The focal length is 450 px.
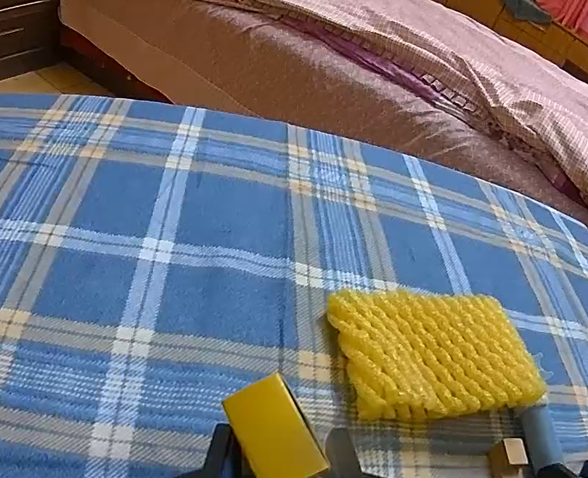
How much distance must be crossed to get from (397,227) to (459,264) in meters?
0.04

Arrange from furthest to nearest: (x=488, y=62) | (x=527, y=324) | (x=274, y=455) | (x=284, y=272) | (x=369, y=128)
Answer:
(x=488, y=62)
(x=369, y=128)
(x=527, y=324)
(x=284, y=272)
(x=274, y=455)

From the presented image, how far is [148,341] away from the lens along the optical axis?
147mm

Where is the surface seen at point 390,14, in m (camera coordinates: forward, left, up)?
(1.176, -0.278, 0.671)

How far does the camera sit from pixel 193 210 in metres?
0.20

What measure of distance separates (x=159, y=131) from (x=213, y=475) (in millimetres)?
207

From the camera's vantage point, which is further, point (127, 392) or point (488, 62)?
point (488, 62)

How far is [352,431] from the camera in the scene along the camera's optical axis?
0.14 m

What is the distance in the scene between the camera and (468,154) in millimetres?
749

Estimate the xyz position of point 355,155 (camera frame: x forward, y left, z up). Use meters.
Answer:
(0.291, -0.040, 0.056)

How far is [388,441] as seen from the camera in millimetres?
143

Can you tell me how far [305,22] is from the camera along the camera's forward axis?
899 mm

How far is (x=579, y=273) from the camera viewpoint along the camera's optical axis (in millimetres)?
286

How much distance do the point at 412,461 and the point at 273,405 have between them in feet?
0.23

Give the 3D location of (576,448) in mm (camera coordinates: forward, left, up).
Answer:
(163, -136, -92)

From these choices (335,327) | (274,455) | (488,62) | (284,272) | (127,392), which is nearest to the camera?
(274,455)

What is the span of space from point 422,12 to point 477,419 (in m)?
1.64

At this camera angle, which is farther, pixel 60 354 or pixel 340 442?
pixel 60 354

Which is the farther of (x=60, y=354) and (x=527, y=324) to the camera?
(x=527, y=324)

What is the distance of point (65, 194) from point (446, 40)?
1.22 m

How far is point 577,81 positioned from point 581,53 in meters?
1.02

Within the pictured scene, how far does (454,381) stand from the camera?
0.481 ft

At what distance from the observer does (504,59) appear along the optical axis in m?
1.28
